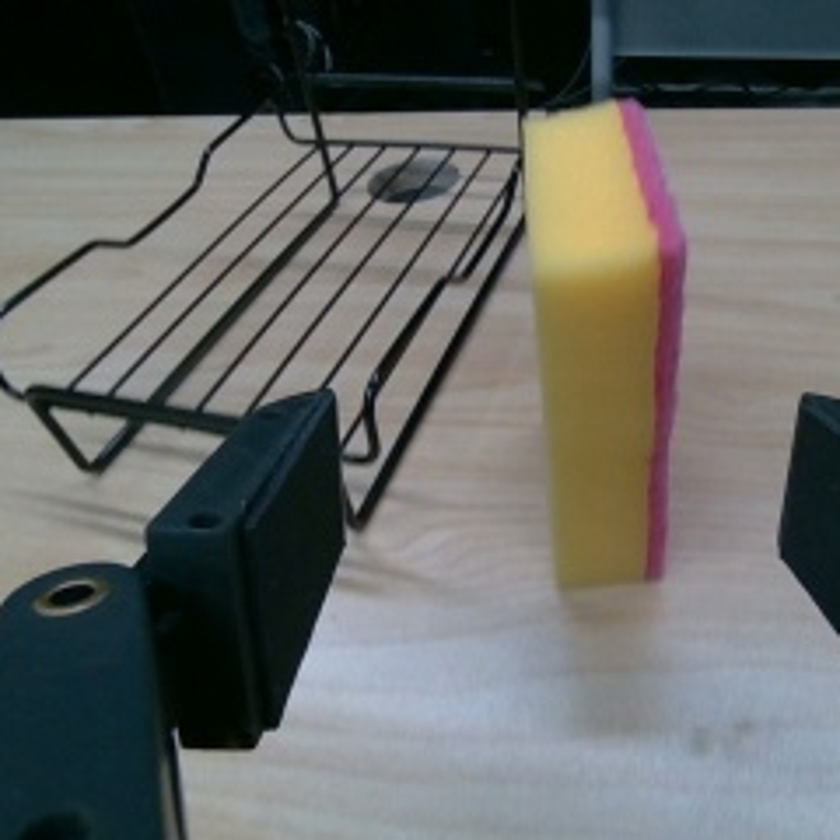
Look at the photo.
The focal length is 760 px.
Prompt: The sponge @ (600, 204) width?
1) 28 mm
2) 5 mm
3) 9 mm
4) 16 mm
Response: 1) 28 mm

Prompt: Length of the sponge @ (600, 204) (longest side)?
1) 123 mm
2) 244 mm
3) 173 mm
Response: 1) 123 mm

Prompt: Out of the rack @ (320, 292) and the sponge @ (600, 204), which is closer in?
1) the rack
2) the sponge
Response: 2) the sponge

